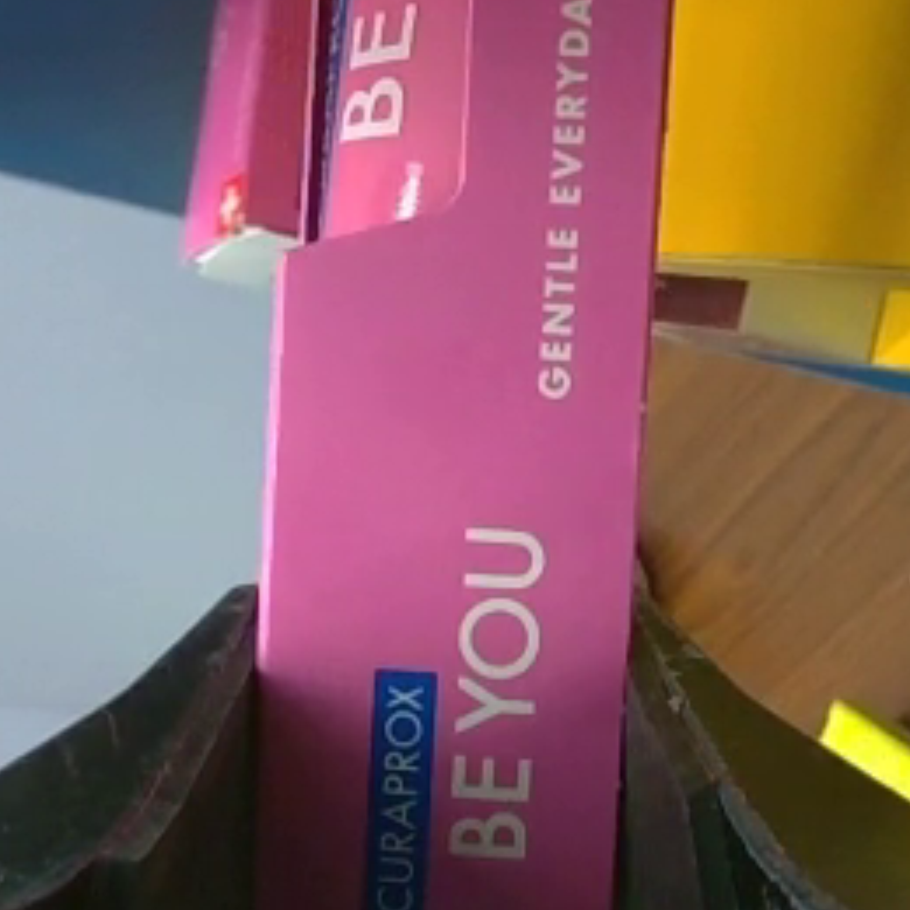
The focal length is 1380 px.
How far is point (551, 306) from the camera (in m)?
0.119
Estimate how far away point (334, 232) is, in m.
0.125
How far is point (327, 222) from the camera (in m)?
0.125
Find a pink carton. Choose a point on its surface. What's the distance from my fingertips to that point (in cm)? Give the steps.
Where the fingertips would meet: at (438, 607), depth ~ 14.9 cm
Pink carton: at (467, 341), depth ~ 11.9 cm
Forward = object depth - fingertip depth = 11.9 - 14.9 = -3.0 cm
Right of the fingertips ~ 0.3 cm
Down from the fingertips ~ -2.7 cm
Straight-line distance = sqrt(forward**2 + right**2 + down**2) = sqrt((-3.0)**2 + 0.3**2 + (-2.7)**2) = 4.0 cm
